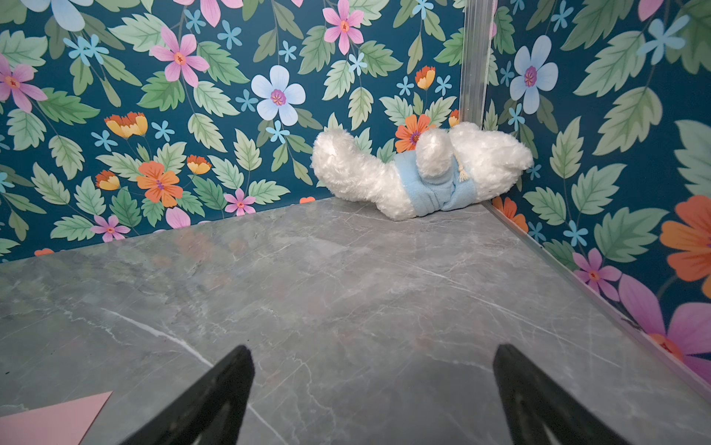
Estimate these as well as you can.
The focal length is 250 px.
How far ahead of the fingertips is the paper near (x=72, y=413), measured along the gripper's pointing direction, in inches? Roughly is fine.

2 inches

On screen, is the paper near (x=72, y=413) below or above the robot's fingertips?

below

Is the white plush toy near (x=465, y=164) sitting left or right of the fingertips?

right

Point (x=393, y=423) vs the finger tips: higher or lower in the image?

lower

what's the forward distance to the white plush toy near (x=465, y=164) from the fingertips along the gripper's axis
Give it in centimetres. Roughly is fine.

27 centimetres

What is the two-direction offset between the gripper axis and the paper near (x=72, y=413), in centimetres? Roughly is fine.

left: 26 centimetres / down: 15 centimetres

